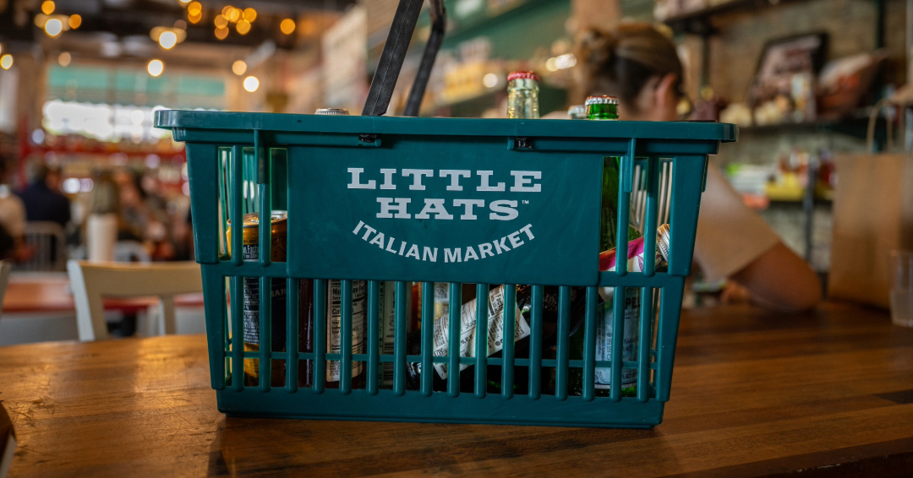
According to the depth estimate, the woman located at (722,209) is 136.1 cm from the camera.
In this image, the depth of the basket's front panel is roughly 68.0 cm.
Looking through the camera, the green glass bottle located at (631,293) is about 70.5 cm away.
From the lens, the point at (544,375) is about 72.0 cm away.
